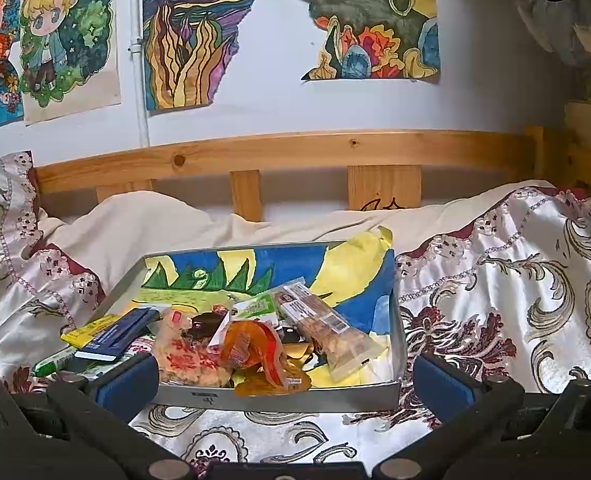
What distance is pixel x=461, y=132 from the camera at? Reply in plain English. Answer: The z-distance from the camera to pixel x=461, y=132 is 57.8 cm.
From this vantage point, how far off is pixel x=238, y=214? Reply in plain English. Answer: From the viewpoint of this photo, pixel x=238, y=214 is 65.2 cm away.
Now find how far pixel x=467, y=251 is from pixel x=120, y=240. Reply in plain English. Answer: Pixel x=467, y=251 lies at a distance from pixel x=120, y=240 of about 50.4 cm.
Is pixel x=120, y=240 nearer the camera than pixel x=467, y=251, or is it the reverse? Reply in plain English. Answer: In the depth comparison of pixel x=120, y=240 and pixel x=467, y=251, the closer one is pixel x=467, y=251.
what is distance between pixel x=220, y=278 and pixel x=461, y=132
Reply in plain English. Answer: A string stretched from pixel x=220, y=278 to pixel x=461, y=132 would measure 43.6 cm.
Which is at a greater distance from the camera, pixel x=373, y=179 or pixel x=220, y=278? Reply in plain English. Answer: Ranking pixel x=373, y=179 and pixel x=220, y=278 by depth, the farther comes out as pixel x=373, y=179.
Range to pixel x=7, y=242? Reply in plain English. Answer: The image puts pixel x=7, y=242 at a depth of 51.1 cm.
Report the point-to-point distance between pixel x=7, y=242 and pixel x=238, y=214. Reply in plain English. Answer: The Euclidean distance from pixel x=7, y=242 to pixel x=238, y=214 measures 39.5 cm.
